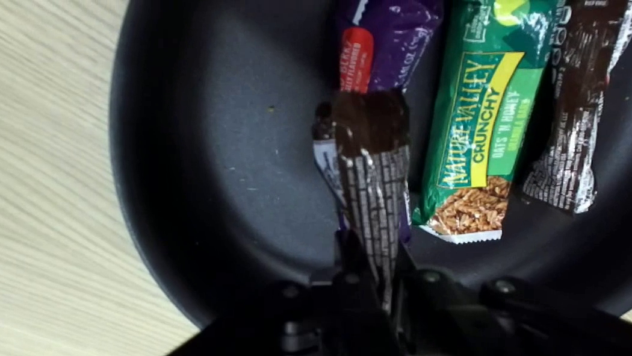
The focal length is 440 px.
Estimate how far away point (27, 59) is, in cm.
19.3
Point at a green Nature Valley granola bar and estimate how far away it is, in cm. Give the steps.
Pixel: (498, 38)
Endpoints: (434, 108), (526, 125)
Size in pixels = √((526 − 434)² + (125 − 108)²) = 94 px
True size ≈ 4.2 cm
Depth = focal length × true size / size in pixels = 440 × 4.2 / 94 = 19.7 cm
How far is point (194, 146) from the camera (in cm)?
21.6
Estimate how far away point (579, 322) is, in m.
0.109
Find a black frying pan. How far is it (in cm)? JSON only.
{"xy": [226, 64], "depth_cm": 20.0}
